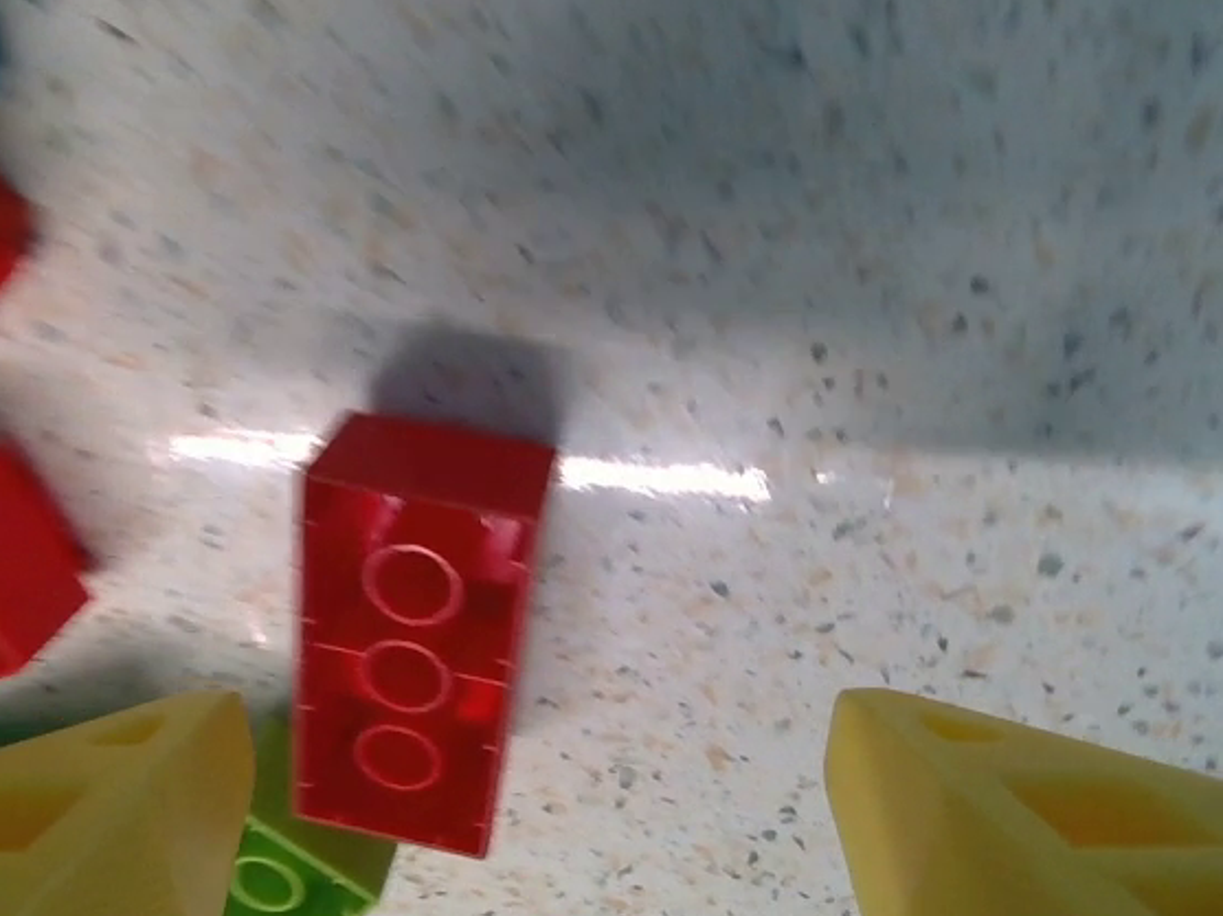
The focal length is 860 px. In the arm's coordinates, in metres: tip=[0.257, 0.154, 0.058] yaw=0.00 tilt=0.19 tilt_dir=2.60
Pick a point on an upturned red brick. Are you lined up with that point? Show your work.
Upturned red brick: at (416, 624)
Spot straight below the gripper: (579, 537)
Offset right in the image ≈ -0.021 m
Offset up in the image ≈ -0.006 m
Image right, in the arm's axes = (cos(yaw), sin(yaw)) = (cos(0.00), sin(0.00)) = (1.000, 0.000)
Image up, in the arm's axes = (-sin(yaw), cos(yaw)) = (0.000, 1.000)
Move = offset right * image right + offset up * image up = -0.021 * (1.000, 0.000) + (-0.006) * (0.000, 1.000) = (-0.021, -0.006) m
New position = tip + move = (0.257, 0.154) + (-0.021, -0.006) = (0.236, 0.148) m
Distance to move = sqrt((-0.021)^2 + (-0.006)^2) = 0.022 m
Lined up (within 0.02 m)? 0.022 >= 0.02, so no
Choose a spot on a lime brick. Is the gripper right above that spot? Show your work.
Lime brick: at (290, 877)
Spot straight below the gripper: (579, 537)
Offset right in the image ≈ -0.046 m
Offset up in the image ≈ -0.058 m
Image right, in the arm's axes = (cos(yaw), sin(yaw)) = (cos(0.00), sin(0.00)) = (1.000, 0.000)
Image up, in the arm's axes = (-sin(yaw), cos(yaw)) = (0.000, 1.000)
Move = offset right * image right + offset up * image up = -0.046 * (1.000, 0.000) + (-0.058) * (0.000, 1.000) = (-0.046, -0.058) m
New position = tip + move = (0.257, 0.154) + (-0.046, -0.058) = (0.211, 0.096) m
Distance to move = sqrt((-0.046)^2 + (-0.058)^2) = 0.074 m
Lined up (within 0.02 m)? 0.074 >= 0.02, so no
